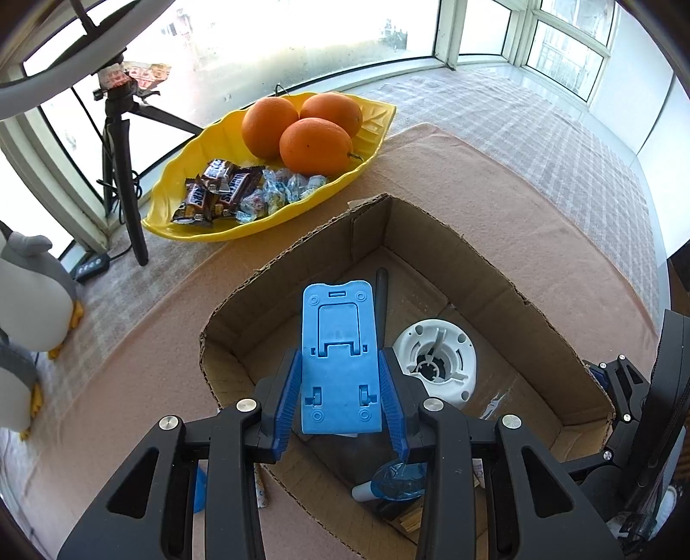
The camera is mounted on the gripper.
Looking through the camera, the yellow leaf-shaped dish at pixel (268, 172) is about 0.24 m away.
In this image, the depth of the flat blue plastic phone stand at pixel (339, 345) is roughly 0.12 m.
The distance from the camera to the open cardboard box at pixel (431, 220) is 0.17 m.
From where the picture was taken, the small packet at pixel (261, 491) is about 0.14 m away.
